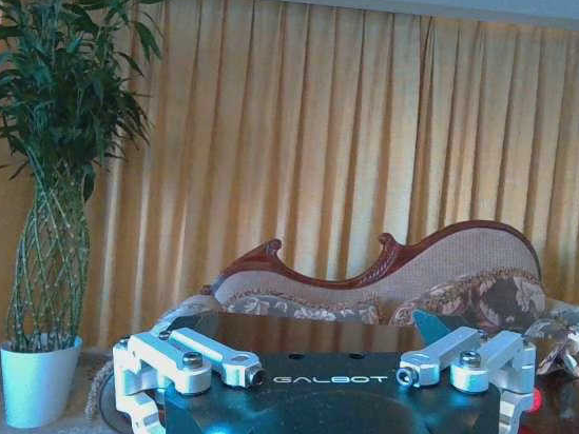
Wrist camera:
Operator: Is distance camera to the spot at pixel (154, 297) smaller than 2.1 m?
Robot: no
Operator: Range to the spot at pixel (167, 158), in meters?
Robot: roughly 2.62 m
Operator: Give me the range from the camera to the spot at pixel (556, 177). Give it in meters.
Robot: roughly 2.69 m
